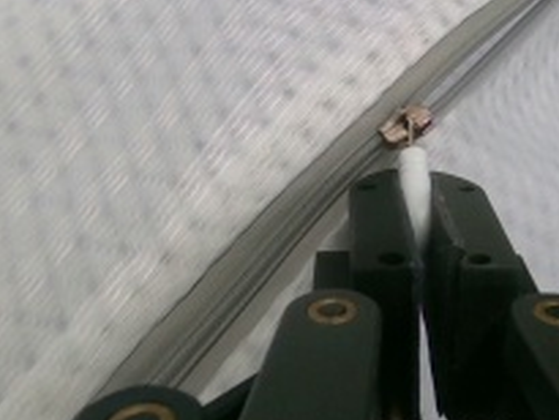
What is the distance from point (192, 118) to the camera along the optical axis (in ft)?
0.456

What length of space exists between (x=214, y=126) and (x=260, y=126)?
1.0cm

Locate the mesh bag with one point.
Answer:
(42, 156)

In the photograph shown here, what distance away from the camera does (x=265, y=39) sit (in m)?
0.152

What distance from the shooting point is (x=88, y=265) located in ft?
0.396

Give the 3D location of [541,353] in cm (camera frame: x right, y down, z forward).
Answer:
(3.0, 1.6, 6.3)

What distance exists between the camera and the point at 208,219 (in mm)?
130

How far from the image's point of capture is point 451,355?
0.266ft

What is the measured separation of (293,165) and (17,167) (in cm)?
5.4

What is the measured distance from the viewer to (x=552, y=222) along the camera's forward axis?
0.535ft

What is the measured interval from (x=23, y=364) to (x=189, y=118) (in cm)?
6.1

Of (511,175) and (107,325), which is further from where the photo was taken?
(511,175)

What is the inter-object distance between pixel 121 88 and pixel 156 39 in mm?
16

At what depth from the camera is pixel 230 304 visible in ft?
0.391

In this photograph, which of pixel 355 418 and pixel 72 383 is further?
pixel 72 383

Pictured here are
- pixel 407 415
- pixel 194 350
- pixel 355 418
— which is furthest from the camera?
pixel 194 350

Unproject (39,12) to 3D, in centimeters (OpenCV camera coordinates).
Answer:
(-5.1, -4.2, 13.9)

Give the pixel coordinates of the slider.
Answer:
(407, 126)

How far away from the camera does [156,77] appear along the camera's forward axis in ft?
0.464
